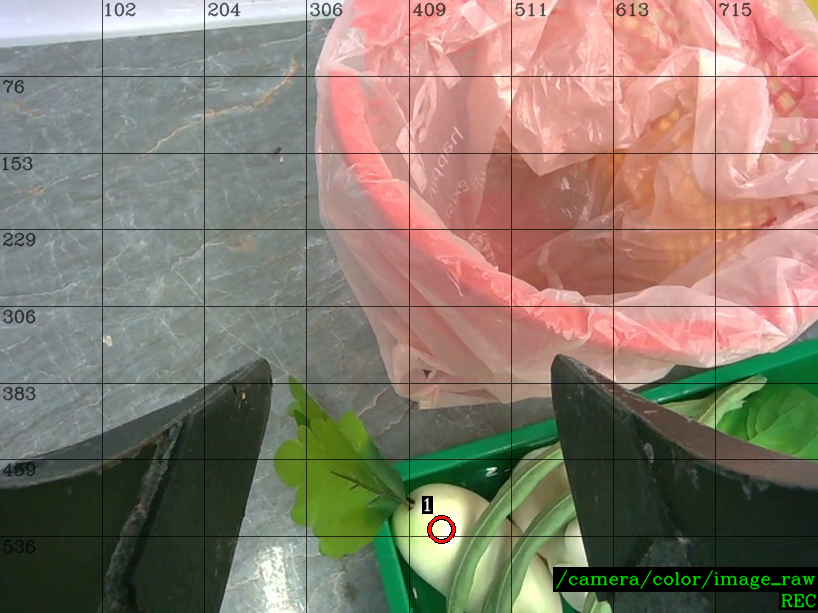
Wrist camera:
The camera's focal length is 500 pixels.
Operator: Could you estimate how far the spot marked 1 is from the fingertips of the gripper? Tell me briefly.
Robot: The Euclidean distance from the gripper fingertips to the spot marked 1 is 16.1 centimetres.
